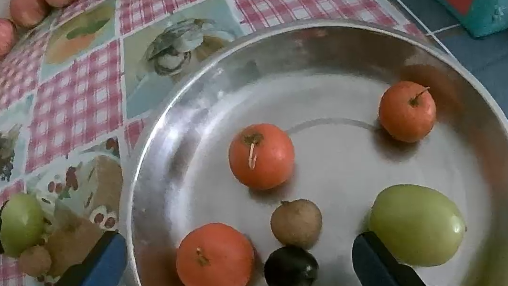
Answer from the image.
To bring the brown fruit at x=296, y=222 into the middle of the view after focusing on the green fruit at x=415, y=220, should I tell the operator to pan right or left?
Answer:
left
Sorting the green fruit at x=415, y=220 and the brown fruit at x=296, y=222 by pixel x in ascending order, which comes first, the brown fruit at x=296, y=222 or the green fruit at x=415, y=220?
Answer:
the brown fruit
